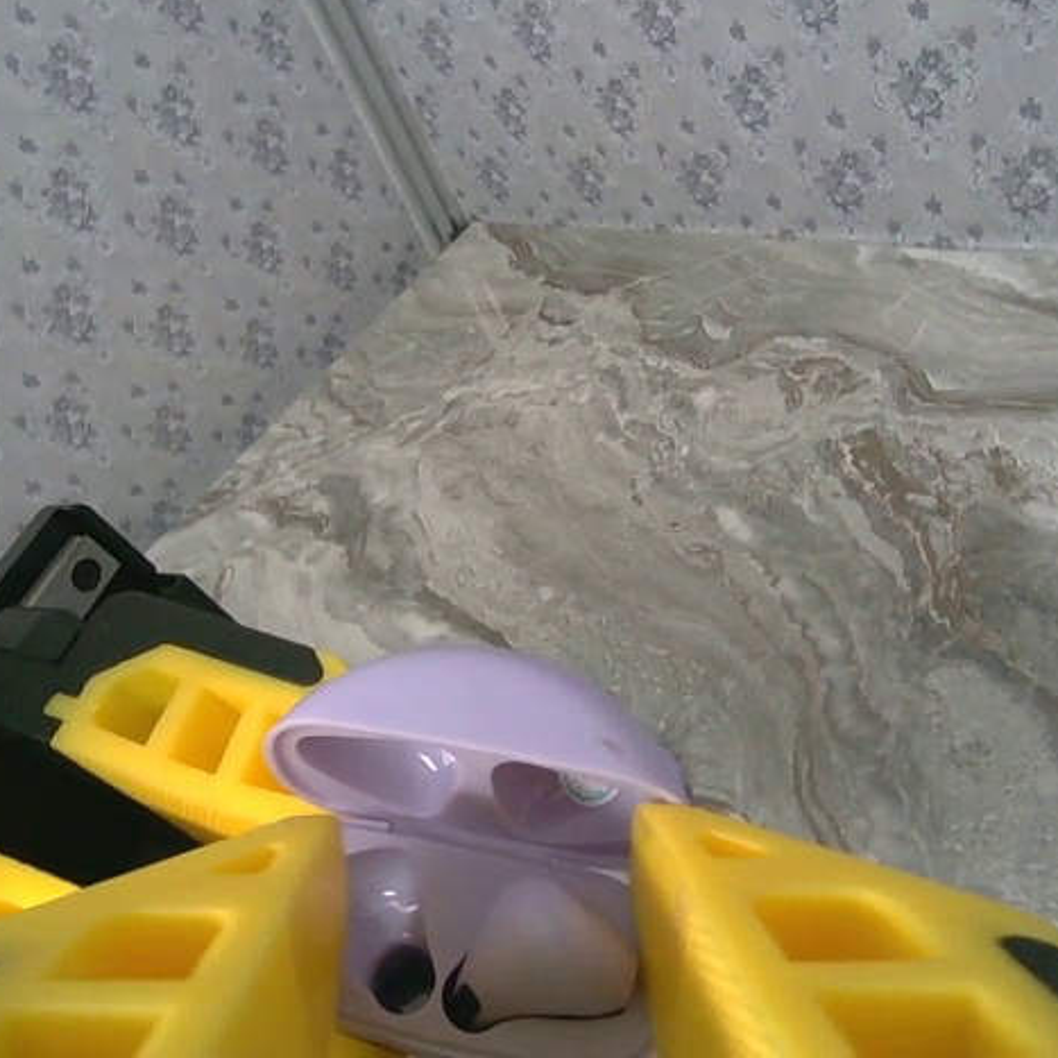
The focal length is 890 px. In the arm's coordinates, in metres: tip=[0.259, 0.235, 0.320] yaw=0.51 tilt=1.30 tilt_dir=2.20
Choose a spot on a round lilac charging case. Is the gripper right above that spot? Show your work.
Round lilac charging case: at (479, 769)
Where the gripper would land: (497, 860)
Gap right in the picture ≈ 0.002 m
Gap up in the picture ≈ 0.005 m
Picture right, in the arm's axes = (cos(yaw), sin(yaw)) = (cos(0.51), sin(0.51)) = (0.873, 0.488)
Picture up, in the arm's axes = (-sin(yaw), cos(yaw)) = (-0.488, 0.873)
Move = gap right * picture right + gap up * picture up = 0.002 * (0.873, 0.488) + 0.005 * (-0.488, 0.873) = (-0.001, 0.005) m
Target = tip + move = (0.259, 0.235) + (-0.001, 0.005) = (0.258, 0.240) m
Distance to move = sqrt((-0.001)^2 + 0.005^2) = 0.005 m
Lined up (within 0.02 m)? 0.005 < 0.02, so yes
